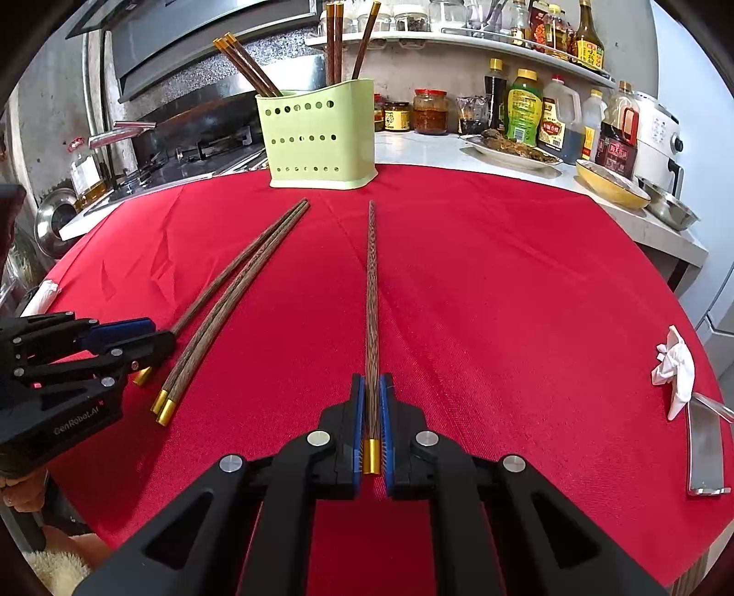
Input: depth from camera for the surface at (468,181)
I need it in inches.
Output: 13.2in.
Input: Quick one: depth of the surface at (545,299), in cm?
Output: 17.4cm.
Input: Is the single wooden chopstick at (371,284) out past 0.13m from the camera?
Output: Yes.
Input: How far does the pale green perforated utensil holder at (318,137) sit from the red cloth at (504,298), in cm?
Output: 26.8cm.
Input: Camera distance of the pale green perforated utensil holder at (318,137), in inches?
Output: 11.0in.
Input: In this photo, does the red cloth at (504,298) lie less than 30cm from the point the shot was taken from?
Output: Yes.
